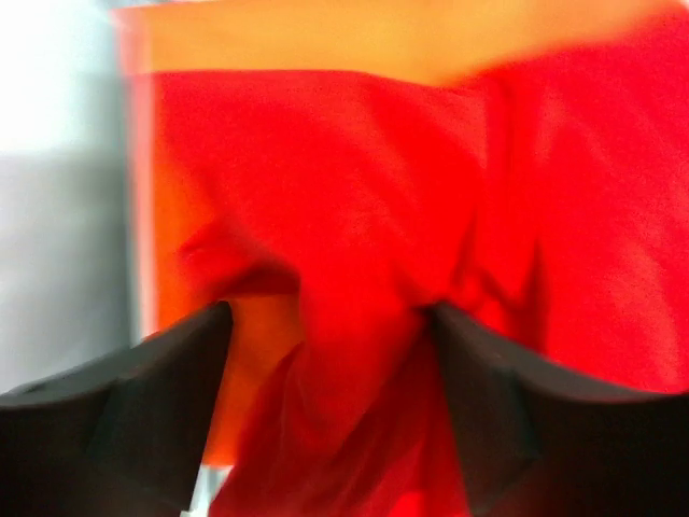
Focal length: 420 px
> Distance between end-effector fingertips and the orange cloth t-shirt @ [324, 37], in inches? Format: JSON
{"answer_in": 4.3}
> Distance between end-effector fingertips and the red soft cloth t-shirt @ [355, 173], in inches? Format: JSON
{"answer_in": 1.9}
